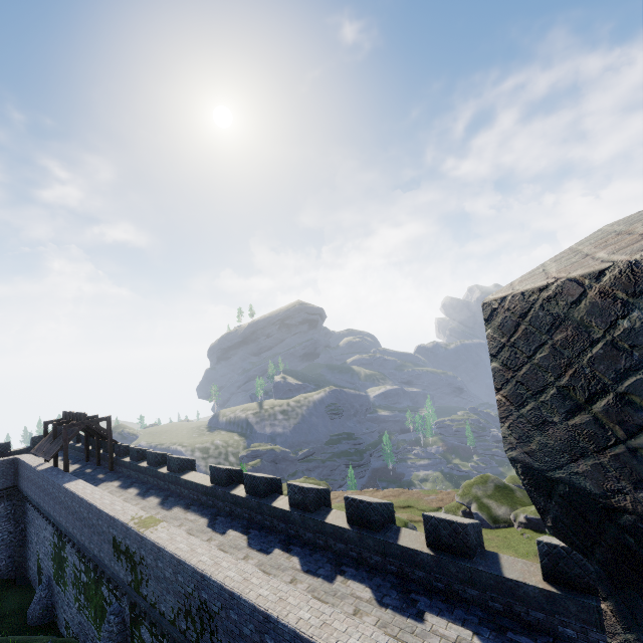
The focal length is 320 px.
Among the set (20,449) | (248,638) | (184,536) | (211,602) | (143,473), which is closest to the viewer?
(248,638)

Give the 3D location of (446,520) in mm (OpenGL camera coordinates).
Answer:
(3693, -5888, -9492)

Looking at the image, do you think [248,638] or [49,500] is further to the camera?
[49,500]

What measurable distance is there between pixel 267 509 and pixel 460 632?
837 centimetres

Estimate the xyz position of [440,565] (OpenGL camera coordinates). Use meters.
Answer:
(3.45, -7.07, -9.33)

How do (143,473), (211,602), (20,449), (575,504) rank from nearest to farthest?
(575,504), (211,602), (143,473), (20,449)

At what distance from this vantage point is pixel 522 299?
2.06 m

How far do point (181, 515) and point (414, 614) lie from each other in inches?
485

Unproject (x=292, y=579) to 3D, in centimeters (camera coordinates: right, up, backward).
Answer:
(-95, -857, -1070)

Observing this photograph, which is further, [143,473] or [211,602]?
[143,473]

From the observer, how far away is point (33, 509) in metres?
27.8

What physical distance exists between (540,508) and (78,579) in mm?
27856

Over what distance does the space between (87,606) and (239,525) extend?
12755 millimetres

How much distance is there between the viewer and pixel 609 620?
207cm

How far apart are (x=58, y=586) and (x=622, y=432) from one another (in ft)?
112

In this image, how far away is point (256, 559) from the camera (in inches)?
472

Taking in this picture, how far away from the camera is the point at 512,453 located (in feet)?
7.58

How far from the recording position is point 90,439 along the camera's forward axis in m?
29.8

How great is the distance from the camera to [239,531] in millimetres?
14070

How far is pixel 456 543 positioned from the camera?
9.31 meters

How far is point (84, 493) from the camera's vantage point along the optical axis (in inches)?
714

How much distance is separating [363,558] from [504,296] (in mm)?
12033

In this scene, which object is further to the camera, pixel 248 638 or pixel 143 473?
pixel 143 473
